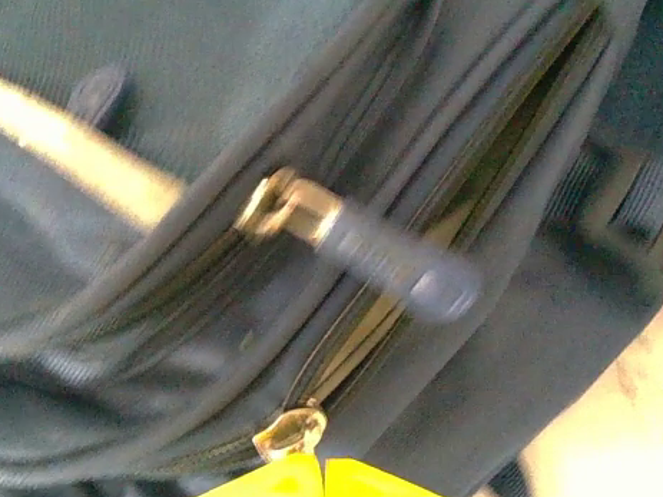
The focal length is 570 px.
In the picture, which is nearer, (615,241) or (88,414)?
(88,414)

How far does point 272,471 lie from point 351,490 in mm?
13

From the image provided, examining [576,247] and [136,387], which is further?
[576,247]

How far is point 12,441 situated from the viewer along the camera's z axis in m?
0.119

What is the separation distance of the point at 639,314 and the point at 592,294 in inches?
0.65

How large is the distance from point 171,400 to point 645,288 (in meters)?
0.152

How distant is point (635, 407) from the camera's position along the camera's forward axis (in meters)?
0.197

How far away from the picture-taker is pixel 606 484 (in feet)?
0.623

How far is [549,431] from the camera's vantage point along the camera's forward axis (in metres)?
0.202

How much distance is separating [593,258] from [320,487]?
144 millimetres

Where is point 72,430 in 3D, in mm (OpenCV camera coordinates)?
(-57, 40, 120)

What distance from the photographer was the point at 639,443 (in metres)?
0.192

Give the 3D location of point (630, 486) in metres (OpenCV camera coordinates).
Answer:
(0.101, 0.081, 0.188)

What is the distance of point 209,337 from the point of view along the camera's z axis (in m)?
0.118

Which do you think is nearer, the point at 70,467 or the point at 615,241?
the point at 70,467

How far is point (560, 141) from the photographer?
5.48 inches

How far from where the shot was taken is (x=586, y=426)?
0.652 feet
